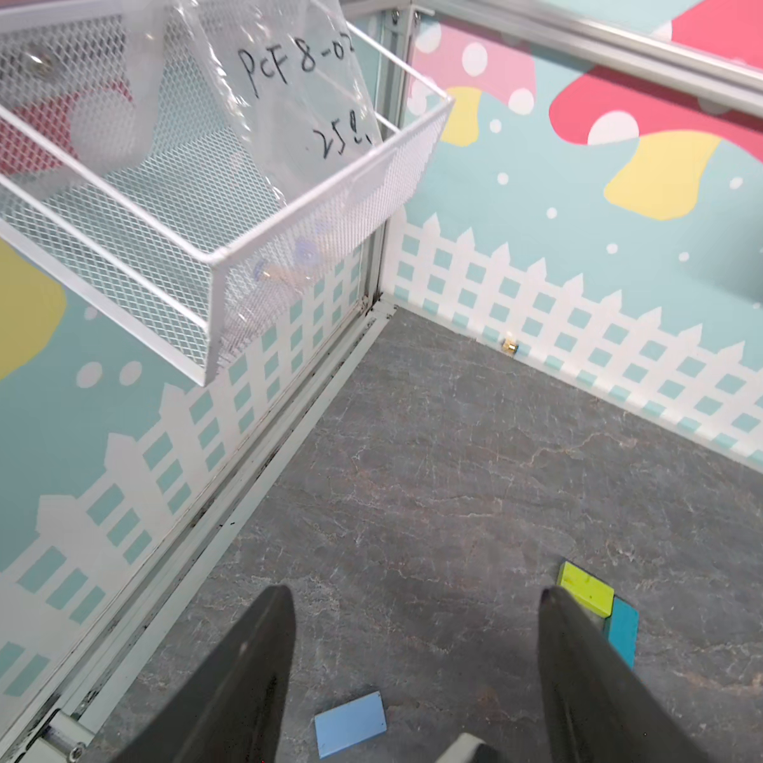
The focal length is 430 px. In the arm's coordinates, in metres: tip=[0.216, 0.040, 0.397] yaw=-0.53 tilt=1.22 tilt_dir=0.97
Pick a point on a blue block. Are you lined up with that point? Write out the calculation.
Blue block: at (350, 724)
Spot straight below the gripper: (333, 744)
Error right in the picture ~ 0.012 m
Error up in the picture ~ 0.013 m
Picture right, in the arm's axes = (cos(yaw), sin(yaw)) = (cos(-0.53), sin(-0.53)) = (0.863, -0.506)
Picture up, in the arm's axes = (-sin(yaw), cos(yaw)) = (0.506, 0.863)
Move = error right * picture right + error up * picture up = 0.012 * (0.863, -0.506) + 0.013 * (0.506, 0.863) = (0.017, 0.005) m
Goal = tip + move = (0.216, 0.040) + (0.017, 0.005) = (0.233, 0.045) m
Distance to move = sqrt(0.017**2 + 0.005**2) = 0.018 m
Lined up (within 0.02 m)? 0.018 < 0.02, so yes
